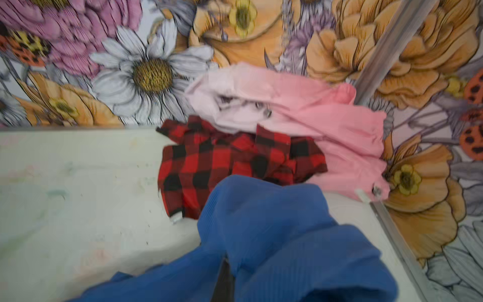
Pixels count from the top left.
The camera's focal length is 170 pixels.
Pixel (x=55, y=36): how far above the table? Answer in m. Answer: It's 0.204 metres up.
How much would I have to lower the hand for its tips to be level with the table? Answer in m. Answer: I'd estimate 0.246 metres.
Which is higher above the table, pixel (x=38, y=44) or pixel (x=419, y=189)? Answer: It's pixel (x=38, y=44).
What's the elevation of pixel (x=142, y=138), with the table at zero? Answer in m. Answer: It's 0.000 metres up.
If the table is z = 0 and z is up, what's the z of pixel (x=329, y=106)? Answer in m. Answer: It's 0.144 metres up.
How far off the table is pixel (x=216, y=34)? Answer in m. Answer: Its height is 0.214 metres.
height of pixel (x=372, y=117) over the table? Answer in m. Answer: It's 0.113 metres up.
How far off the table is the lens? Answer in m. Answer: The camera is at 0.351 metres.
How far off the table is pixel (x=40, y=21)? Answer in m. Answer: It's 0.228 metres up.
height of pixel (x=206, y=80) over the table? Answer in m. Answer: It's 0.164 metres up.
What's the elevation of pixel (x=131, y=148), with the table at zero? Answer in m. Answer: It's 0.000 metres up.
